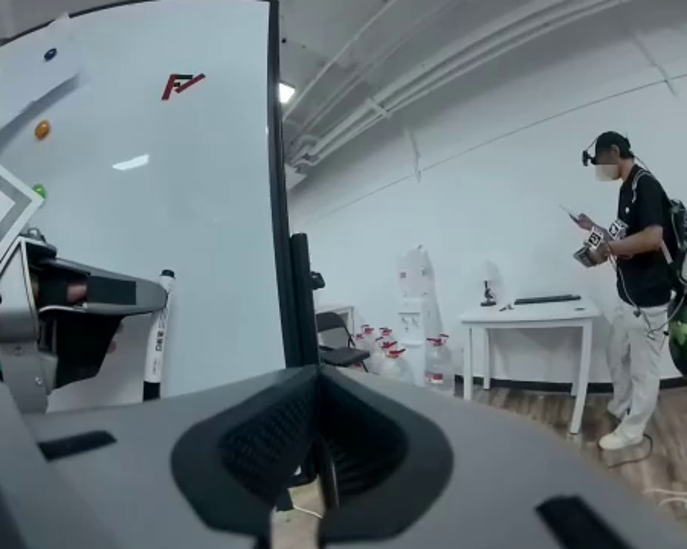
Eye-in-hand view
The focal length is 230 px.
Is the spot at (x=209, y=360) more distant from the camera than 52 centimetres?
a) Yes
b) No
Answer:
b)
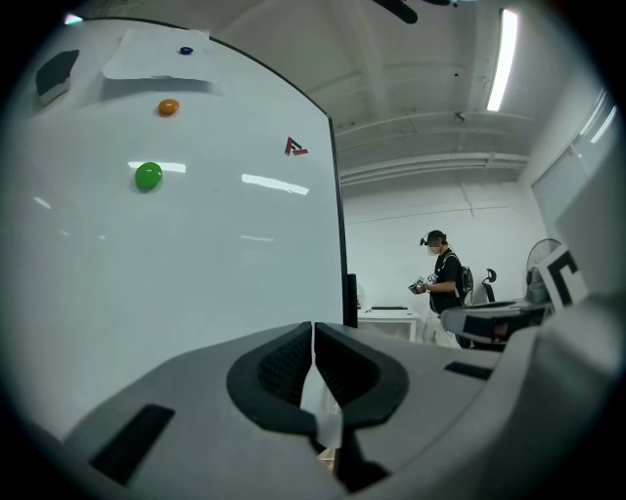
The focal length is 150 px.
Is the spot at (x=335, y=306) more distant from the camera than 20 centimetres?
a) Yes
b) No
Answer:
a)
